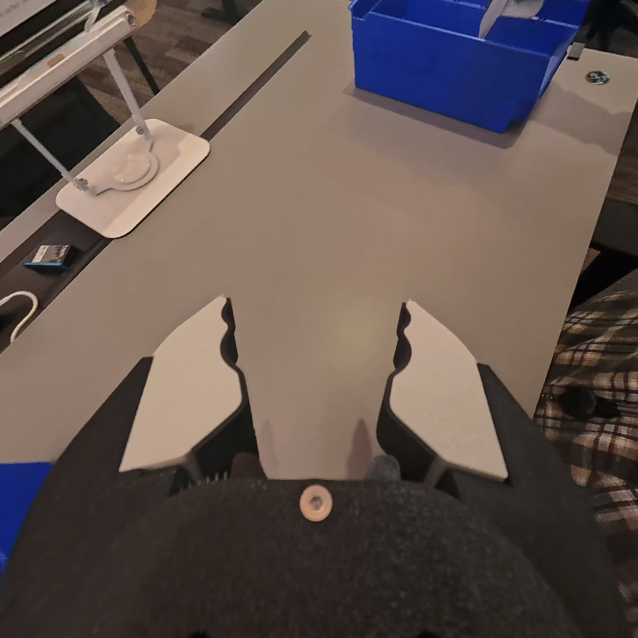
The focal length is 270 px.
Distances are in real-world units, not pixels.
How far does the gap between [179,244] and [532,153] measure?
535 mm

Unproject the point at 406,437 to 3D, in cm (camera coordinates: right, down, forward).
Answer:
(2.2, 3.0, 6.7)

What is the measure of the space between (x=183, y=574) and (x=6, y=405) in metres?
0.453

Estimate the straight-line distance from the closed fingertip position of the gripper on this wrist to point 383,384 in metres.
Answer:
0.188

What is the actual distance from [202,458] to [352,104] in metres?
0.575

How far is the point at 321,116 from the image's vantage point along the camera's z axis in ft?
1.501

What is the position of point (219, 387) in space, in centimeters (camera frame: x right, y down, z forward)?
(-2.9, 2.0, 7.6)

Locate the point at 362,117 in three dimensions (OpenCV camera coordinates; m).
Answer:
(0.073, -0.338, 0.449)

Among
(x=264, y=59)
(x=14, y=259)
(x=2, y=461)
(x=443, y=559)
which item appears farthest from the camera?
(x=264, y=59)

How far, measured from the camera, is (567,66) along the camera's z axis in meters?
0.457

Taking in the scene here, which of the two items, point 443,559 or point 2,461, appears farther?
point 2,461

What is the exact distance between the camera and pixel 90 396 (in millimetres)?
315

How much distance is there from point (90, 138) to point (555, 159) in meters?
1.412

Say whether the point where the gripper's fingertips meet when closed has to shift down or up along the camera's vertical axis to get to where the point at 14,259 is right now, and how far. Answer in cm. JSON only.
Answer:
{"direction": "up", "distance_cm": 7.8}

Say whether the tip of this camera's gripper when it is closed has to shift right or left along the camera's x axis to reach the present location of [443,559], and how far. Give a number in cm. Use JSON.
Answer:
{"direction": "right", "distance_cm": 2.1}

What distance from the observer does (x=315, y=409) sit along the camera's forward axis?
293 mm

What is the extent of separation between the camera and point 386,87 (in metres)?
0.448

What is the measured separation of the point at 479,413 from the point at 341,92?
1.930ft

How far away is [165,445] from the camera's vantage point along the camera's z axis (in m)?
0.062

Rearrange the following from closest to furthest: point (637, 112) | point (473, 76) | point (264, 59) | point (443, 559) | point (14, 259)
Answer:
point (443, 559) → point (473, 76) → point (14, 259) → point (264, 59) → point (637, 112)

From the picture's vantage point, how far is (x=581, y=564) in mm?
46

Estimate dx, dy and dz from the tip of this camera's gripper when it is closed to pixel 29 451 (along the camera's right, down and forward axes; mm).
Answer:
(-322, 157, 155)

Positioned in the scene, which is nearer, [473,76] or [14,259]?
[473,76]

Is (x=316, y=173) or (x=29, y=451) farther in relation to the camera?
(x=316, y=173)

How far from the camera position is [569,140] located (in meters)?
0.400

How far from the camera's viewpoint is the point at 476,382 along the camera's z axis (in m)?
0.081

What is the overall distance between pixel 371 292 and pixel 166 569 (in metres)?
0.317
